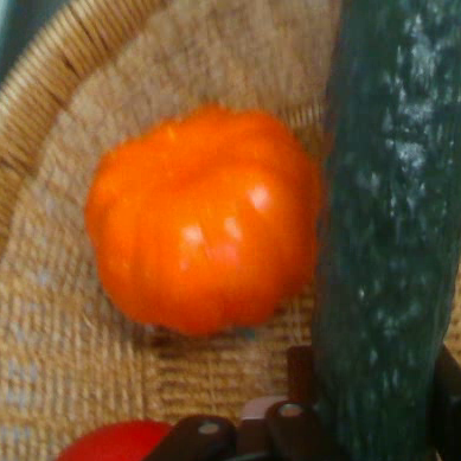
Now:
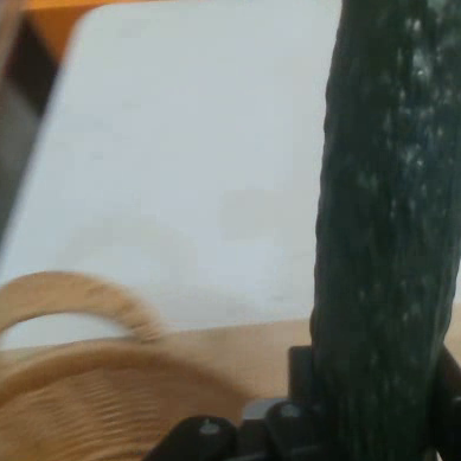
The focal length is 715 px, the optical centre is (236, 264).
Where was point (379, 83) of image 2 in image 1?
moved
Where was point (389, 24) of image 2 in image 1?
moved
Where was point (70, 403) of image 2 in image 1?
[261, 24]
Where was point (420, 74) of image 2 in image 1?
moved
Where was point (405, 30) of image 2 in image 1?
moved
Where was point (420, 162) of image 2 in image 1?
moved
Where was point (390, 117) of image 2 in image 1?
moved
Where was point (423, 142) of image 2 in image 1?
moved
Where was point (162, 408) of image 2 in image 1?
hidden
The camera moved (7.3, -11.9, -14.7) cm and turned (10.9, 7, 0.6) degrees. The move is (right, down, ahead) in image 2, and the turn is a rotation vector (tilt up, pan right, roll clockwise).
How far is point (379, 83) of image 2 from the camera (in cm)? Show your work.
Same point in image 1: it moved, so can't triangulate
Estimated depth ≈ 13.3 cm
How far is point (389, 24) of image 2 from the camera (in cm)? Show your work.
Same point in image 1: it moved, so can't triangulate
Estimated depth ≈ 13.1 cm
